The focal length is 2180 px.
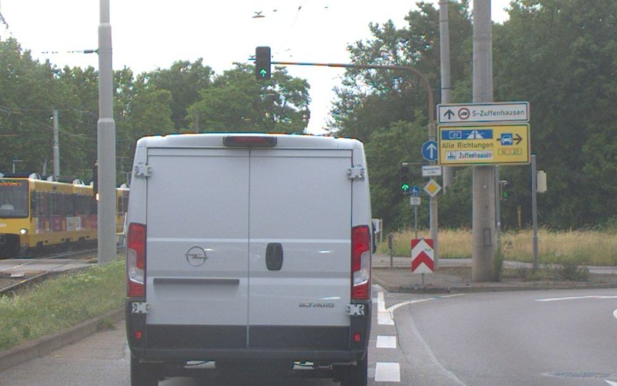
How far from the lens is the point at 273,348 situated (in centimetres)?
1717

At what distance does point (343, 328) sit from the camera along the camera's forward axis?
17163 mm

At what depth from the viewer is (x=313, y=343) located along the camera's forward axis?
677 inches

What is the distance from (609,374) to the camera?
22.5 m

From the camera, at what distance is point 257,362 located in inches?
674

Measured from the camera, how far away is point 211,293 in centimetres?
1719
